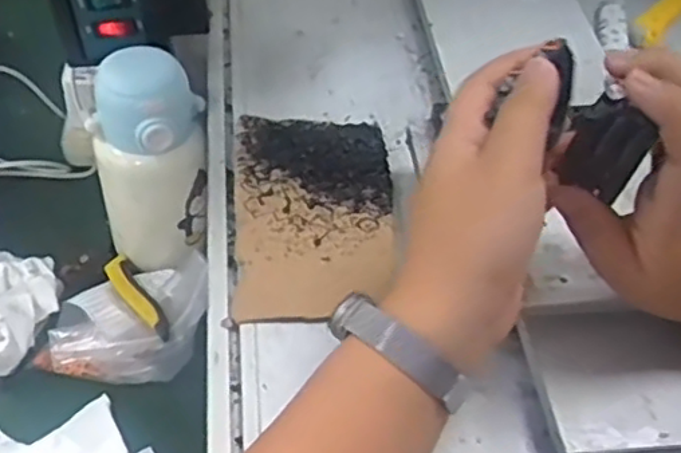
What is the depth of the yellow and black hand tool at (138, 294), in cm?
59.0
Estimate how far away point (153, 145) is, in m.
0.541
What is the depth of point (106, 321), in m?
0.566
